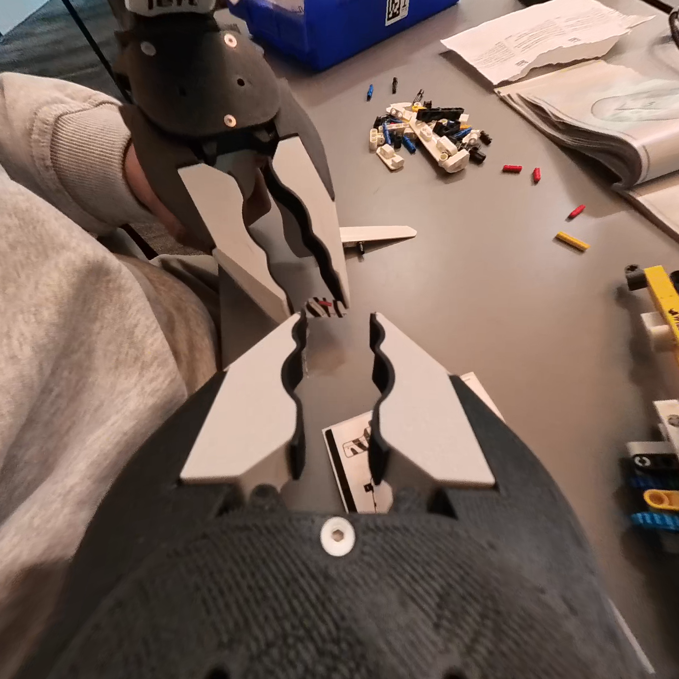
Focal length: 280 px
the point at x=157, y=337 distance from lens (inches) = 5.7
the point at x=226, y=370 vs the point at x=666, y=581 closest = point at x=226, y=370
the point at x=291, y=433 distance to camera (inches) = 2.9
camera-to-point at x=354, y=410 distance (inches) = 7.2
